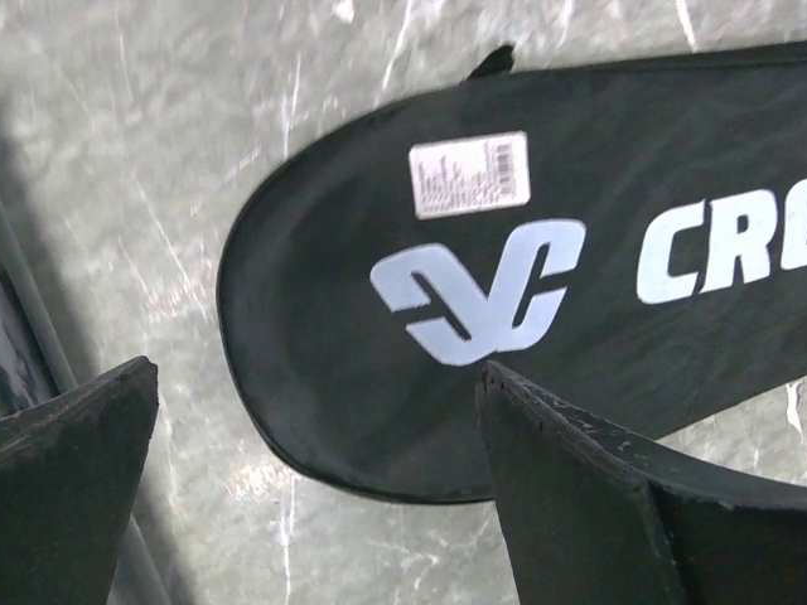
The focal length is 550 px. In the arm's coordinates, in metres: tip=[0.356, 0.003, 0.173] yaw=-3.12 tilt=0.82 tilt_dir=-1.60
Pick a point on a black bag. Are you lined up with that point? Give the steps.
Black bag: at (590, 223)
Where the gripper would land if lowered straight down: (312, 323)
Error right in the picture: about 0.146 m
Error up in the picture: about 0.054 m
Picture right, in the arm's axes = (cos(yaw), sin(yaw)) = (cos(-3.12), sin(-3.12)) = (-1.000, -0.022)
Picture up, in the arm's axes = (-sin(yaw), cos(yaw)) = (0.022, -1.000)
Move = error right * picture right + error up * picture up = 0.146 * (-1.000, -0.022) + 0.054 * (0.022, -1.000) = (-0.145, -0.057) m
Goal = tip + move = (0.356, 0.003) + (-0.145, -0.057) = (0.211, -0.054) m
Distance to move = sqrt((-0.145)^2 + (-0.057)^2) = 0.156 m
Lined up (within 0.02 m)? 0.156 >= 0.02, so no
